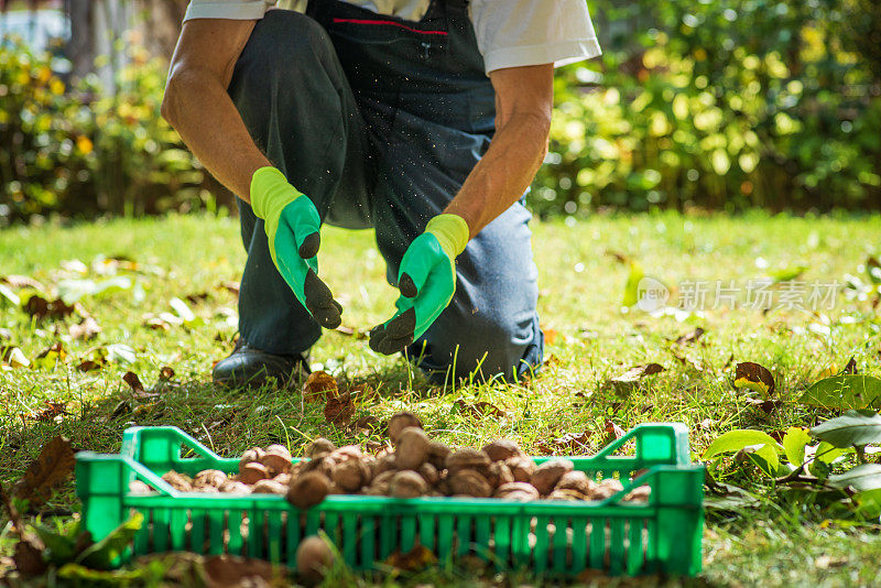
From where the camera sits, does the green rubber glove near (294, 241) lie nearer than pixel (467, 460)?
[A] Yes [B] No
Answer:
B
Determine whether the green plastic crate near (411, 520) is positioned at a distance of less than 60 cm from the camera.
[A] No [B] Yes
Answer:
A
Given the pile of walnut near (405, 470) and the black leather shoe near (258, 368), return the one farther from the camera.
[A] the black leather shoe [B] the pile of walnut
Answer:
A
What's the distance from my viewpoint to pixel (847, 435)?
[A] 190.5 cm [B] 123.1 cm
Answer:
B
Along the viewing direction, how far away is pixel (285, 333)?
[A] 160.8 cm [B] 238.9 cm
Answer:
A
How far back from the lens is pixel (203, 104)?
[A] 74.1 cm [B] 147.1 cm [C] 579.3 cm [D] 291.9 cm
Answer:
B
